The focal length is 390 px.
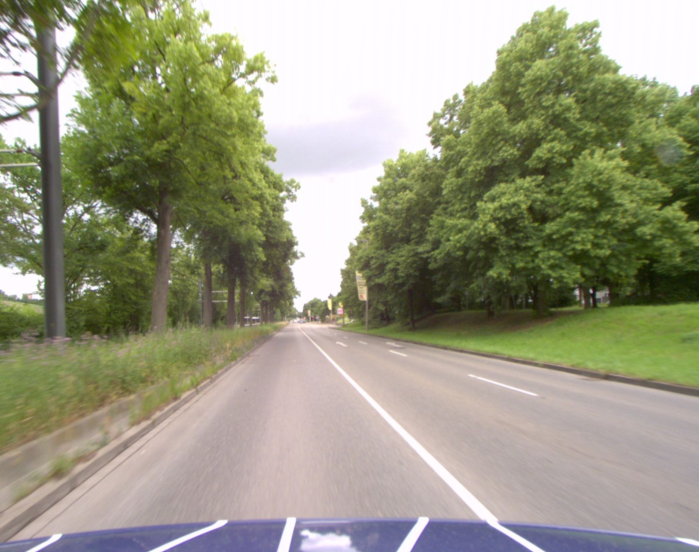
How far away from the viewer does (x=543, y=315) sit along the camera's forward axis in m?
23.8

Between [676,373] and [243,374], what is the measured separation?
11.2 meters

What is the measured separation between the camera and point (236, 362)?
13.9 metres

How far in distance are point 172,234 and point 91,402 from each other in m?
11.8

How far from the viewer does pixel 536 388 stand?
9842 millimetres

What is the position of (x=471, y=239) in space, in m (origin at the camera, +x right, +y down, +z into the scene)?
(5.93, -1.73, 21.38)

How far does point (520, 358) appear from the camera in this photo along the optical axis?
14871mm

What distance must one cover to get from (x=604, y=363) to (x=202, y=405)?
36.3 ft

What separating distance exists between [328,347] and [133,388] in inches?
695

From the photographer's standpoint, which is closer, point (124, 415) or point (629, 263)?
point (124, 415)

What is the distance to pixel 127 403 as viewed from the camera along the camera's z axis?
227 inches

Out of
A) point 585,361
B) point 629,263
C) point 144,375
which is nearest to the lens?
point 144,375

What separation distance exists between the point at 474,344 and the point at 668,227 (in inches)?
363

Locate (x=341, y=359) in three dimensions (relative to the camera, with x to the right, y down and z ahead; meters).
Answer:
(-0.42, 3.45, 15.84)

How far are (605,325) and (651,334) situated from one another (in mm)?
2962

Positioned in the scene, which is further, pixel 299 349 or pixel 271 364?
pixel 299 349

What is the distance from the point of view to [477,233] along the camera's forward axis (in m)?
20.3

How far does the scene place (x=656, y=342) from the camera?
569 inches

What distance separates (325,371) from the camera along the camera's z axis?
12.4 m

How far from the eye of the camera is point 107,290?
136ft

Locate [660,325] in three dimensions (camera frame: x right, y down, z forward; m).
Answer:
(11.29, 1.96, 16.29)

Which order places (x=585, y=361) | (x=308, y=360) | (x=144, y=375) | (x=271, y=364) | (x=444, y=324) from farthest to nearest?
(x=444, y=324)
(x=308, y=360)
(x=271, y=364)
(x=585, y=361)
(x=144, y=375)
